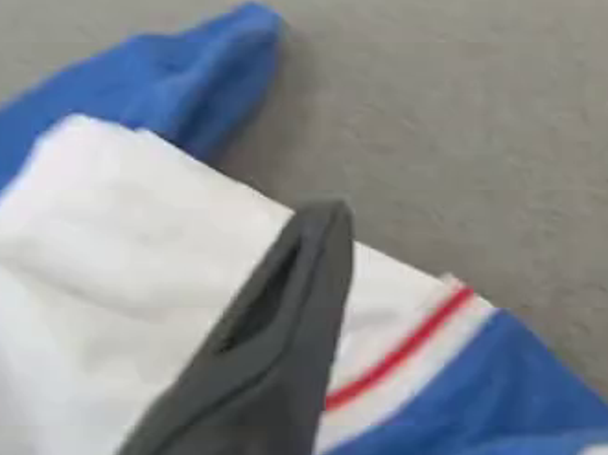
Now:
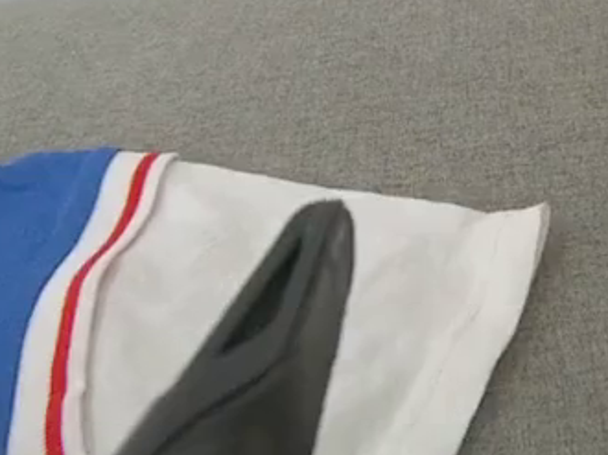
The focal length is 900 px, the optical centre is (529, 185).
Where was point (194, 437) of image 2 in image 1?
on the gripper
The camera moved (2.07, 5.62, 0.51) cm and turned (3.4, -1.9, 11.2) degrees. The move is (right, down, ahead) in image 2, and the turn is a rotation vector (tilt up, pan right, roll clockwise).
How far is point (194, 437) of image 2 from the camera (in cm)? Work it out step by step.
Match in image 1: it moves with the camera, so can't triangulate
Depth ≈ 7.8 cm
